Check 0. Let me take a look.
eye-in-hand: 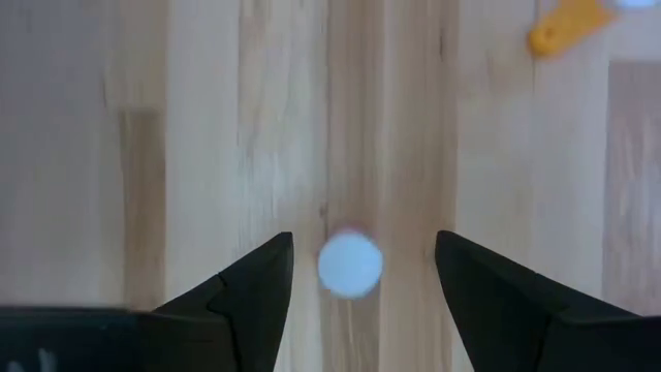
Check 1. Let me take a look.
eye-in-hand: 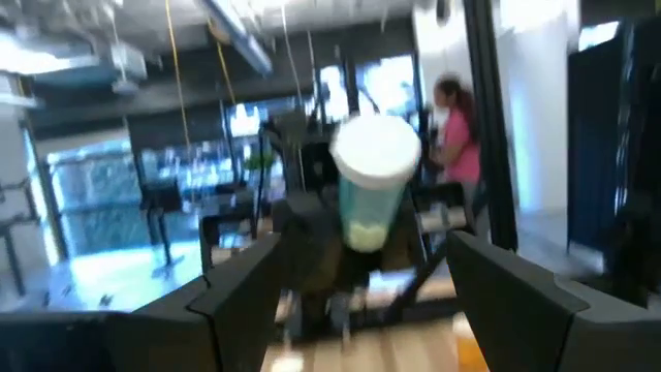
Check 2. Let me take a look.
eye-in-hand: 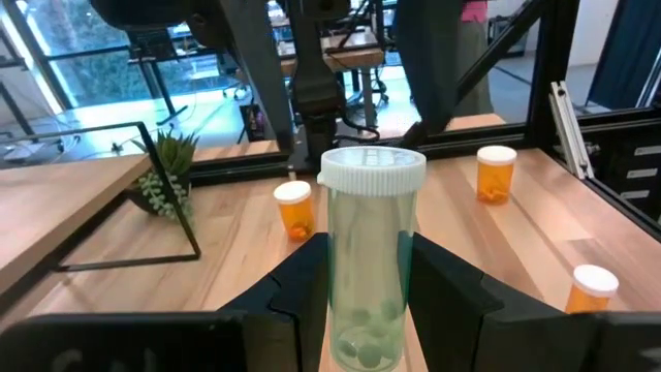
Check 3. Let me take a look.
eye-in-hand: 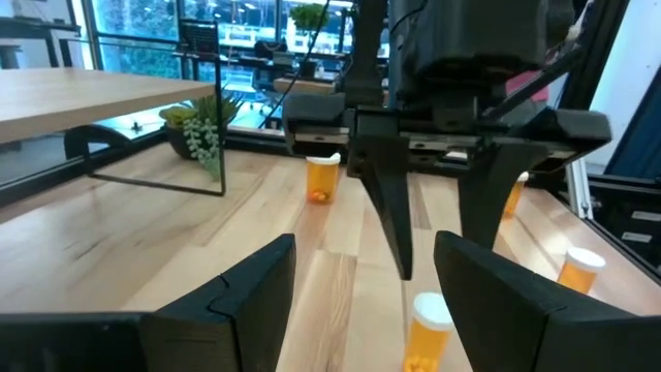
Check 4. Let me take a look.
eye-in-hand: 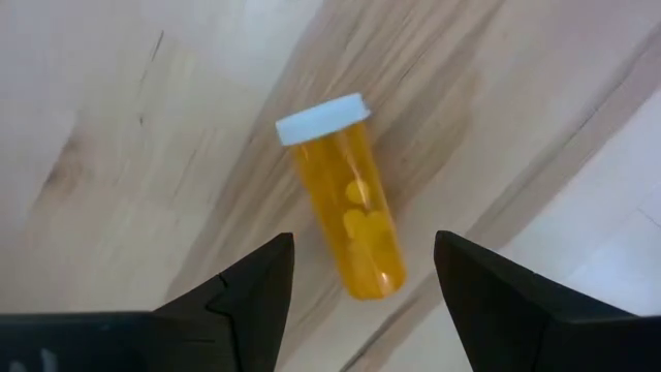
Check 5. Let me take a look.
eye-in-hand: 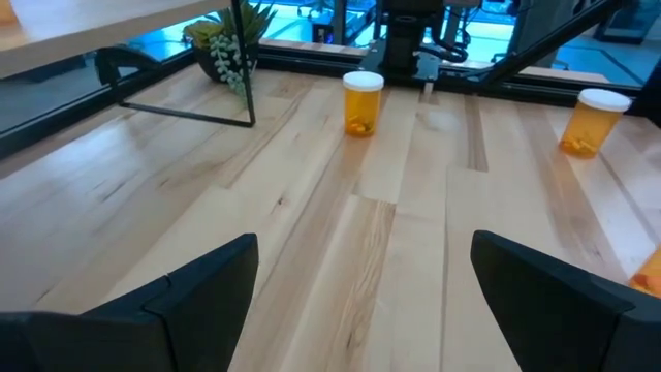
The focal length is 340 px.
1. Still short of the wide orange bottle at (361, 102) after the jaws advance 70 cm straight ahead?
no
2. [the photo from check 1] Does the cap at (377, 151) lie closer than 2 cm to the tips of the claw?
no
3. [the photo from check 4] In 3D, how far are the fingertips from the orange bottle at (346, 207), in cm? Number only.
1.6
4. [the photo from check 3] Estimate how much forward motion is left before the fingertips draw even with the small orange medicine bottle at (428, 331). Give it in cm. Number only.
5.9
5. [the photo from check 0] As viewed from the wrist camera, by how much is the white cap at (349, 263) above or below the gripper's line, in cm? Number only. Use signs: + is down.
+2.0
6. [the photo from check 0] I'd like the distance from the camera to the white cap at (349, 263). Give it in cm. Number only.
13.8
